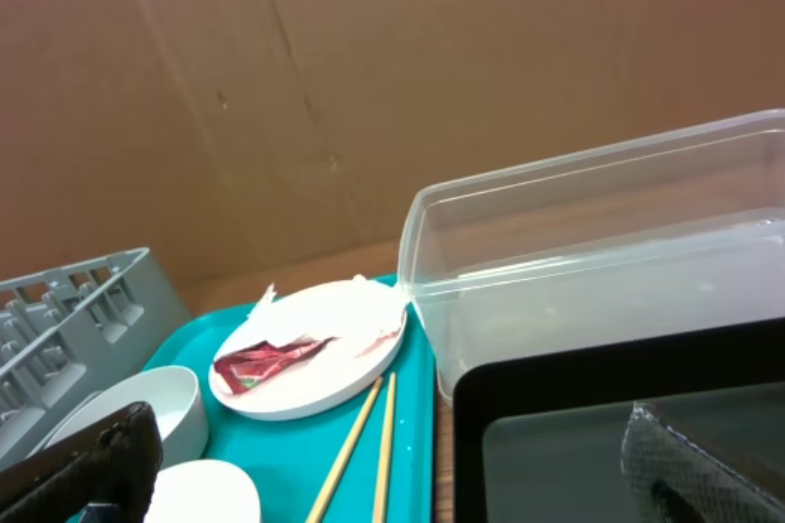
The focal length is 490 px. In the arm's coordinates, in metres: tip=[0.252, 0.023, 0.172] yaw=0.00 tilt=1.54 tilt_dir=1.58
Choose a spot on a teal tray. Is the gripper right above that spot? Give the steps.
Teal tray: at (282, 450)
Going straight down, the gripper lands: below the image
Offset right in the image ≈ -0.135 m
Offset up in the image ≈ 0.182 m
Image right, in the arm's axes = (cos(yaw), sin(yaw)) = (cos(0.00), sin(0.00)) = (1.000, 0.000)
Image up, in the arm's axes = (-sin(yaw), cos(yaw)) = (0.000, 1.000)
Move = offset right × image right + offset up × image up = -0.135 × (1.000, 0.000) + 0.182 × (0.000, 1.000) = (-0.135, 0.182) m
Goal = tip + move = (0.252, 0.023) + (-0.135, 0.182) = (0.117, 0.205) m
Distance to move = √((-0.135)² + 0.182²) = 0.227 m
Lined up (within 0.02 m)? 0.227 ≥ 0.02, so no
